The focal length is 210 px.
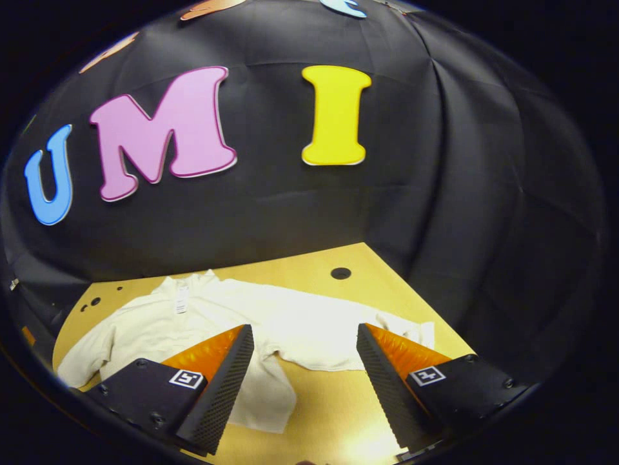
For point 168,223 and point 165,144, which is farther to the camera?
point 168,223

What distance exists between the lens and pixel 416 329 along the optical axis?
0.32 m

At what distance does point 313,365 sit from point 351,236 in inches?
18.02

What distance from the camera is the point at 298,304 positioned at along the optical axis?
43.7 cm

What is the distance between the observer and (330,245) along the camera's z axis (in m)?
0.65

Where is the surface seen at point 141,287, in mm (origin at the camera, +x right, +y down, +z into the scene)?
(-535, 195, 479)

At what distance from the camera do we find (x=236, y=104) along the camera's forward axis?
335mm

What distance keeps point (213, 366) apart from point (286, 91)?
0.51 meters

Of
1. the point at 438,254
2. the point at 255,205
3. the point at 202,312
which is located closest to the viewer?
the point at 202,312

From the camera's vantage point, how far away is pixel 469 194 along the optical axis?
484 millimetres

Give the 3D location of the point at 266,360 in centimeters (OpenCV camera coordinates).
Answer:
(-7.0, 24.6, 28.3)

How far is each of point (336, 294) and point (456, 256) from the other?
0.45 meters

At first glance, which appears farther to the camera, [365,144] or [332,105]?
[365,144]

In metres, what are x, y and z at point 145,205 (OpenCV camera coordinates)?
(-0.386, -0.076, 0.373)

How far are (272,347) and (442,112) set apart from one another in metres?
0.87

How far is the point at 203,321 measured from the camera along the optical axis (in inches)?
13.90

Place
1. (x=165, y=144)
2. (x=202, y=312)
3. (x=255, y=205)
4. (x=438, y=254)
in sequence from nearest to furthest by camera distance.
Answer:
(x=165, y=144), (x=202, y=312), (x=255, y=205), (x=438, y=254)

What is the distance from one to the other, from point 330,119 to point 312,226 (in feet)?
1.08

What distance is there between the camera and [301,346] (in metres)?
0.33

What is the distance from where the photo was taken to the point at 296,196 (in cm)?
51.1

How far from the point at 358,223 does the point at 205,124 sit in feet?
1.70

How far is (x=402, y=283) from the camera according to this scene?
462 mm

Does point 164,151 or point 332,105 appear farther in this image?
point 332,105
